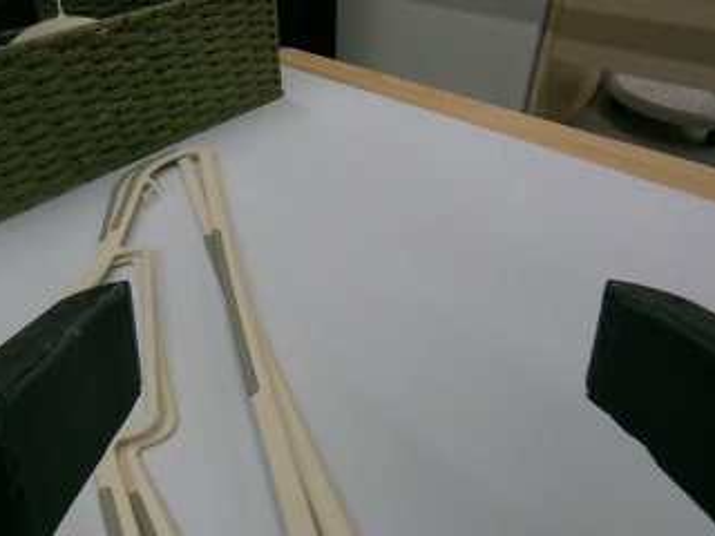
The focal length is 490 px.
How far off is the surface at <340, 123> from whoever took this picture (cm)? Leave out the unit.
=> 48.6
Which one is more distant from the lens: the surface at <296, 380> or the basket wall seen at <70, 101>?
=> basket wall seen at <70, 101>
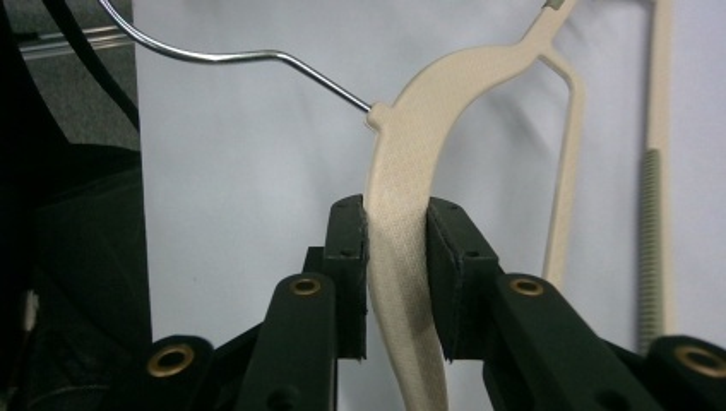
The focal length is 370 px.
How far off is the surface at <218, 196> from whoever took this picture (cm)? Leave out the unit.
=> 14.5
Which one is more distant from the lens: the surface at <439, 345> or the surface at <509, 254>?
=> surface at <509, 254>
